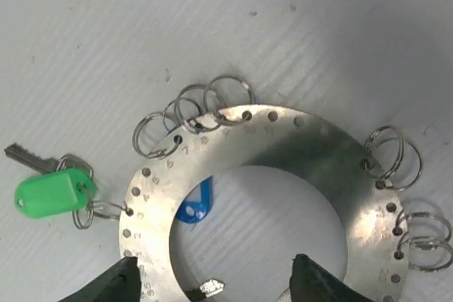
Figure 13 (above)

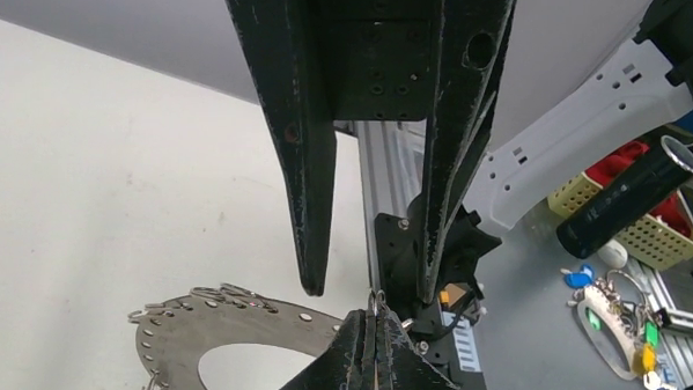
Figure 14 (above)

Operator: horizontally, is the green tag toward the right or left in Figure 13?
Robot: left
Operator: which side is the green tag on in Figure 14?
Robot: right
